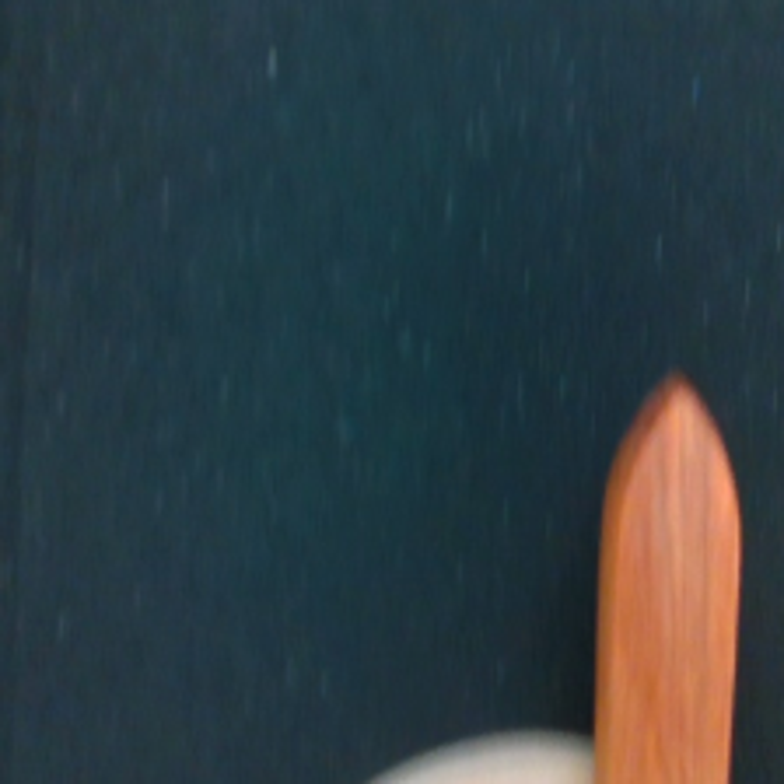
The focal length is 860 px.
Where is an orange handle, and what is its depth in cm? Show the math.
Position in the image: (670, 526)
Endpoints: (599, 578), (736, 582)
Span in the image = √((736 - 599)² + (582 - 578)²) = 137 px
Physical span ≈ 1.7 cm
Distance from the camera = focal length · physical span / span in the image = 860 · 1.7 / 137 = 10.7 cm
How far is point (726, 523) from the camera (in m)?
0.113
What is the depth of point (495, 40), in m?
0.133
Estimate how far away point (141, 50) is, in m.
0.134
